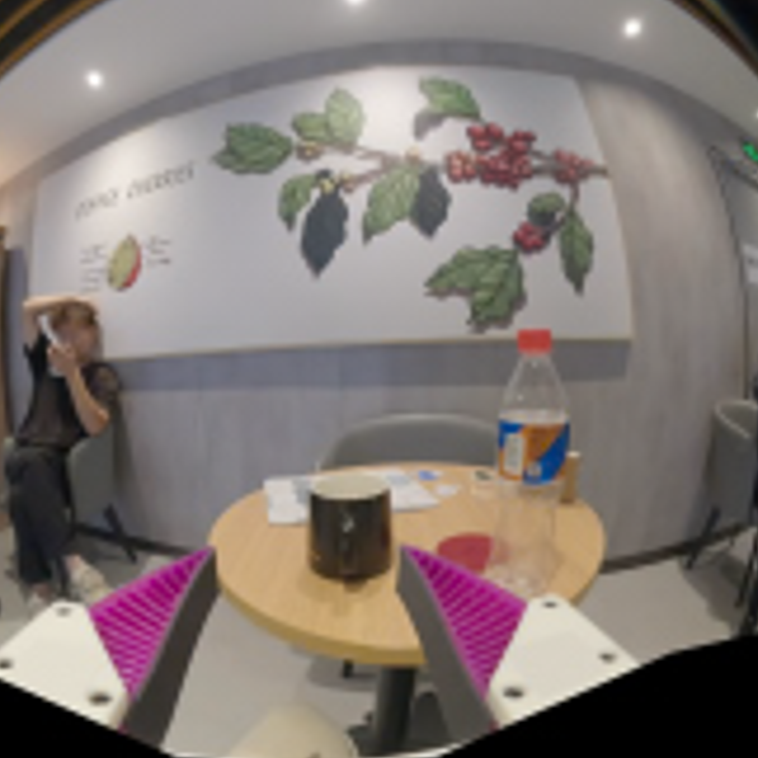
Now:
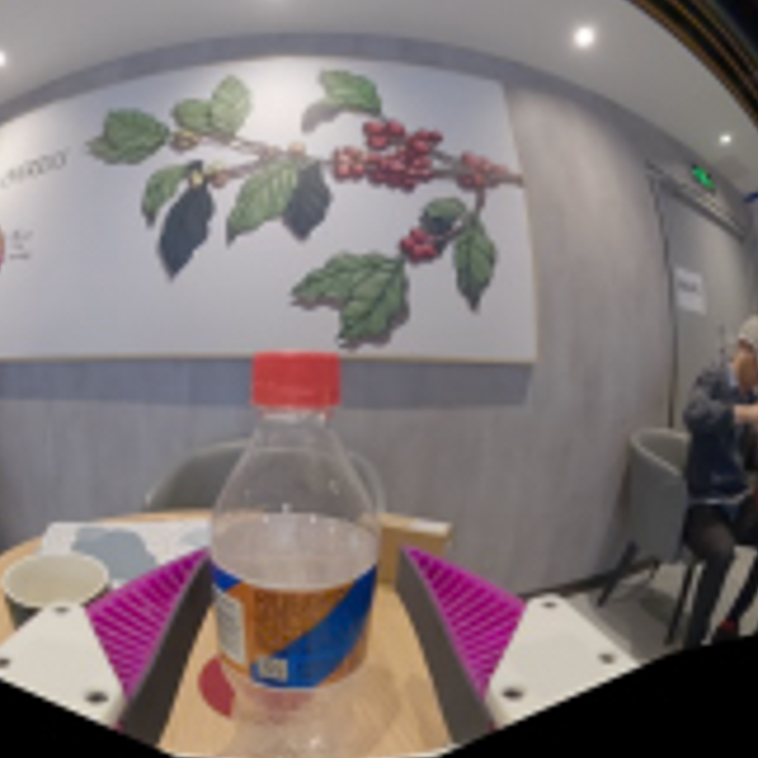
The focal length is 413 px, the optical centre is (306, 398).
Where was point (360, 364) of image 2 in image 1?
[487, 346]
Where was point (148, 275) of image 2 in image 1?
[294, 274]
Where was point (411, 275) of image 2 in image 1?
[525, 264]
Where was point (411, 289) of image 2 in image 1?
[526, 277]
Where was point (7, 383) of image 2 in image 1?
[153, 377]
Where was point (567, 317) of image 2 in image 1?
[656, 297]
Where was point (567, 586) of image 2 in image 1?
[661, 551]
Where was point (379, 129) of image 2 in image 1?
[480, 132]
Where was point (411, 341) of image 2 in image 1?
[530, 323]
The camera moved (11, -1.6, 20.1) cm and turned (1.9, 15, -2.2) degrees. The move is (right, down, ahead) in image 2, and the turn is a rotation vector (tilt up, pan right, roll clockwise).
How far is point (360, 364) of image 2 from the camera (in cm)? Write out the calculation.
In image 1: (487, 346)
Lens distortion: too large to triangulate
Estimated depth ≈ 132.7 cm
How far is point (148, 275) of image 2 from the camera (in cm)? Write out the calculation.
In image 1: (294, 274)
Lens distortion: too large to triangulate
Estimated depth ≈ 129.7 cm
